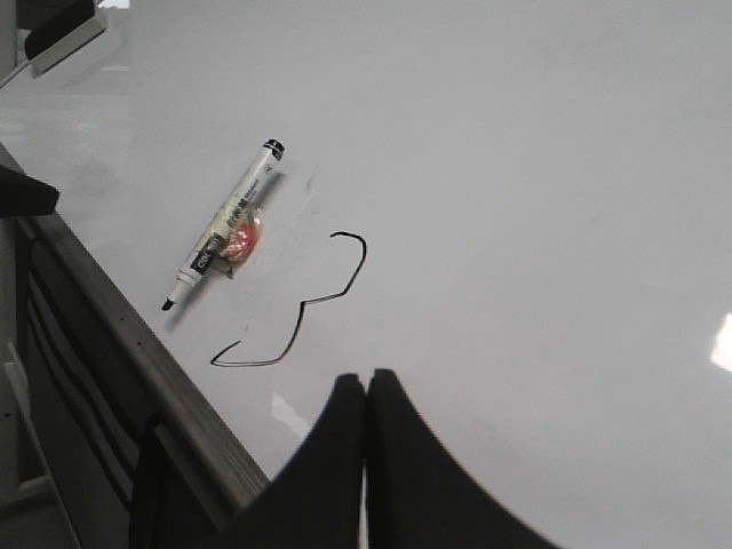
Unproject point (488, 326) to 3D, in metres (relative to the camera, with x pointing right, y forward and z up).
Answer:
(0.063, 0.281, -0.033)

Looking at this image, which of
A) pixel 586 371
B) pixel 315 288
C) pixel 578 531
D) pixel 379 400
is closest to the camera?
pixel 379 400

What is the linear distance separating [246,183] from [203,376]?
0.428 feet

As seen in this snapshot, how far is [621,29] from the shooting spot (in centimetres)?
36.1

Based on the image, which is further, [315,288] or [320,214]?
[320,214]

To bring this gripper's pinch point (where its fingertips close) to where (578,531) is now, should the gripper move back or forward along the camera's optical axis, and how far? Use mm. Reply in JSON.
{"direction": "forward", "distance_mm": 104}

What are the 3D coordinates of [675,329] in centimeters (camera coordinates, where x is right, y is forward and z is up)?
(13.6, 24.7, -3.0)

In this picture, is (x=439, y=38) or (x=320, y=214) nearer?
(x=320, y=214)

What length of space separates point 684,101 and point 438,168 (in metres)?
0.139

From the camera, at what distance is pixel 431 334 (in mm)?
291

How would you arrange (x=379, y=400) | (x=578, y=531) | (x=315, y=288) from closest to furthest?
(x=379, y=400)
(x=578, y=531)
(x=315, y=288)

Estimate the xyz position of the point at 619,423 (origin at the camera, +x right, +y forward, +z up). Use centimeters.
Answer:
(10.6, 23.5, -6.7)

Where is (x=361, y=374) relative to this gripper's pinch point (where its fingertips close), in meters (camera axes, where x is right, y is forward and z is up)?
(-0.003, 0.177, -0.027)

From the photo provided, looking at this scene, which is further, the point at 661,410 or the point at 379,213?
the point at 379,213

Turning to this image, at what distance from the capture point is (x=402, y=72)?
1.394 feet

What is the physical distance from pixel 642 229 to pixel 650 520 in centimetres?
13.4

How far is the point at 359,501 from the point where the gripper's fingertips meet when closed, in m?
0.045

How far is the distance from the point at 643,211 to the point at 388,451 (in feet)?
0.820

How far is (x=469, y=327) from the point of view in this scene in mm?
285

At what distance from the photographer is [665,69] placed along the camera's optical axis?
0.329 m

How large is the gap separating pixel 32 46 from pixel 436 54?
0.611 meters

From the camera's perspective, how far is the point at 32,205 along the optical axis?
429 millimetres

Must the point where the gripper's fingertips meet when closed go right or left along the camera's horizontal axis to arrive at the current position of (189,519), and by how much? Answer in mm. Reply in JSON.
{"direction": "left", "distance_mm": 101}

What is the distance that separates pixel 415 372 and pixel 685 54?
0.243 metres

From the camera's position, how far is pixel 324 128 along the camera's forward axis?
423 mm

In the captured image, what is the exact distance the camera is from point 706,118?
300 mm

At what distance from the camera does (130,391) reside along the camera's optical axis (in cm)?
36.6
